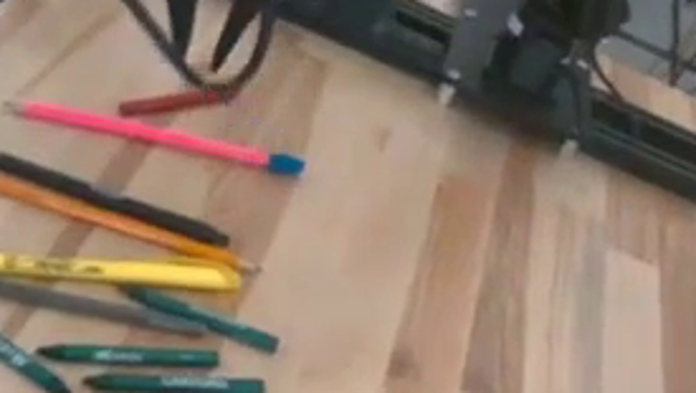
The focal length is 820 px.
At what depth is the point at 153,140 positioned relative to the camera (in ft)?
1.70

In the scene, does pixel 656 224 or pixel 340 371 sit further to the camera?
pixel 656 224

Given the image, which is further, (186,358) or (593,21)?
(593,21)

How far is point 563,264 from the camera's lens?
0.56 m

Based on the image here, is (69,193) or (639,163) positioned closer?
(69,193)

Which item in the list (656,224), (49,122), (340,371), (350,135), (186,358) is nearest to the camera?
(186,358)

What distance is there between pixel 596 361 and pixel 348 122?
0.24 m

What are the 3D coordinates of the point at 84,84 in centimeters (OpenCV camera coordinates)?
(-16.8, -7.0, 53.8)

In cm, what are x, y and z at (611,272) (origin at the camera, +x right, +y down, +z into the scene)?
(18.6, 5.4, 57.6)

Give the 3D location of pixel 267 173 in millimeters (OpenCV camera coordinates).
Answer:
(-51, -13, 532)

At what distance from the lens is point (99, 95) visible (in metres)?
0.53

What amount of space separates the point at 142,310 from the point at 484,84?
356 mm

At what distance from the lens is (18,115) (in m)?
0.50

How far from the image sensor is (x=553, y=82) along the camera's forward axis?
66.4 cm

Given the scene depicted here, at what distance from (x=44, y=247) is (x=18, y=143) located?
0.08 m

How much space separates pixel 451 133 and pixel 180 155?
0.22 m

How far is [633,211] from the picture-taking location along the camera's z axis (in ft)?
2.10

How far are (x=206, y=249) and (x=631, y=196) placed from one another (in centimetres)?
36.2

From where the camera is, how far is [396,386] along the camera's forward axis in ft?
1.44

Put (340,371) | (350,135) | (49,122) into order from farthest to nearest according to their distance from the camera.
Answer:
(350,135) > (49,122) > (340,371)

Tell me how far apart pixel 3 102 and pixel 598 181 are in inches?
17.11

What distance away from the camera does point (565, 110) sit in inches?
25.93

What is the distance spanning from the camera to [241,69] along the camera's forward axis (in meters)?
0.60
